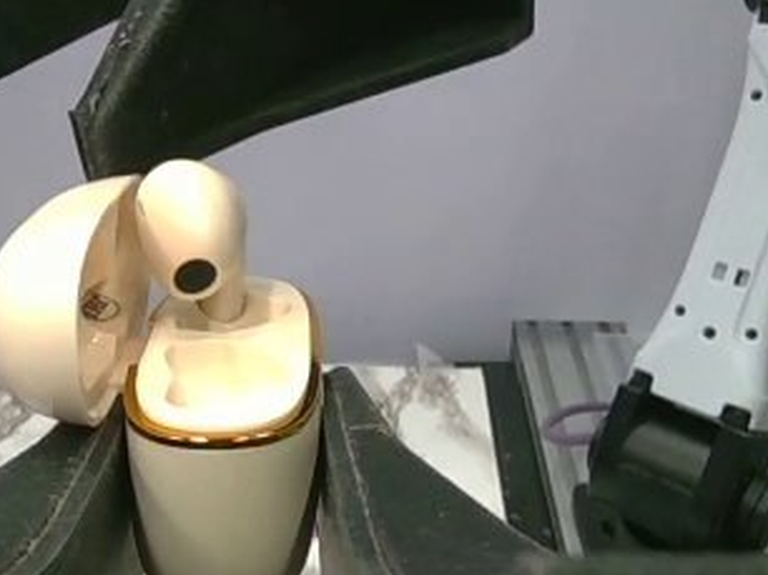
**Question:** To grasp the earbud, what opening width is needed in inches? Format: JSON
**Answer:** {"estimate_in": 0.5}

**Question:** dist the pale beige charging case at (222, 395) to the earbud at (186, 204) in inches? Format: JSON
**Answer:** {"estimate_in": 1.0}

